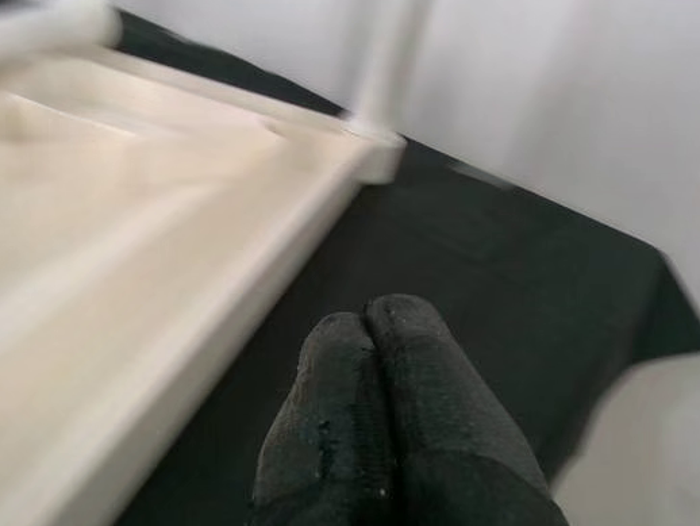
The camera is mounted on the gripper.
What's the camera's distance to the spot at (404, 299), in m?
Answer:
about 0.090 metres
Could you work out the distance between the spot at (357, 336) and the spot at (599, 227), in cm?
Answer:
about 50.0 centimetres
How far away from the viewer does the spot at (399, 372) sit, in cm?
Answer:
about 7.1 centimetres
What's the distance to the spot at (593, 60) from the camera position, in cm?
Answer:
about 49.4 centimetres
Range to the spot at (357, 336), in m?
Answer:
about 0.080 metres
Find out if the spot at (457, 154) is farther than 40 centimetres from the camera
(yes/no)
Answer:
yes
